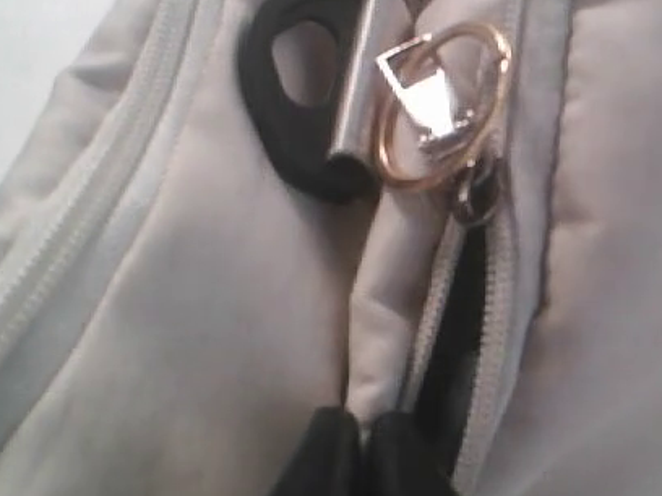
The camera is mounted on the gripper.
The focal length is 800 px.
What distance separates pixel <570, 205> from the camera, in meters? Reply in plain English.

From the lens, pixel <570, 205> is about 0.119m away.

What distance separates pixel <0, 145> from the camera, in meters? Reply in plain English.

From the lens, pixel <0, 145> is about 0.341m away.

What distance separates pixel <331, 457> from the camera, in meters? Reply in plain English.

From the lens, pixel <331, 457> is about 0.099m away.

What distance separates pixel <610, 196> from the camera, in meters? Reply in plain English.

From the lens, pixel <610, 196> is about 0.118m away.

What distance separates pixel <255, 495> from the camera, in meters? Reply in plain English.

From the lens, pixel <255, 495> is about 0.119m away.

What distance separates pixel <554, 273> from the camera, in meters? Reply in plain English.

From the lens, pixel <554, 273> is about 0.117m away.

